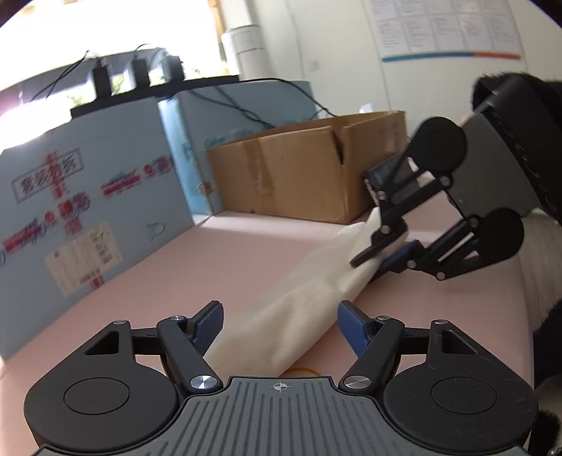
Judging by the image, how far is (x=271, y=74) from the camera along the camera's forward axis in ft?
5.963

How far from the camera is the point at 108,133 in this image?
0.343 metres

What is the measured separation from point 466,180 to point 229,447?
200 millimetres

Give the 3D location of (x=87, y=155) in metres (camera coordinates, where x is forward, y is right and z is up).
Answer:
(0.322, -0.314, 0.142)

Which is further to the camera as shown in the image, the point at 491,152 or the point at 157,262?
the point at 157,262

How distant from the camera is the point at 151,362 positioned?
0.190 m

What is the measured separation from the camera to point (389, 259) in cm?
20.7

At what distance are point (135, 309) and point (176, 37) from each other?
330.9cm

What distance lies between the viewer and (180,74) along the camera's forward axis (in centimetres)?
44.0

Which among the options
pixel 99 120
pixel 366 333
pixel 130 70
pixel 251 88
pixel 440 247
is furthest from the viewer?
pixel 251 88

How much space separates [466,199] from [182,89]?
53.4cm

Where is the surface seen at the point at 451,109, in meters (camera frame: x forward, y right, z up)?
(1.437, 1.237, 0.978)

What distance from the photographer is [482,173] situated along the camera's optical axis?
5.58 inches

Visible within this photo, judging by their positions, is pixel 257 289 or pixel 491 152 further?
pixel 257 289

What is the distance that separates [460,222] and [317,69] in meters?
2.268

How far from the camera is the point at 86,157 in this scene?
32.1 cm

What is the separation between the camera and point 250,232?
42.1 centimetres
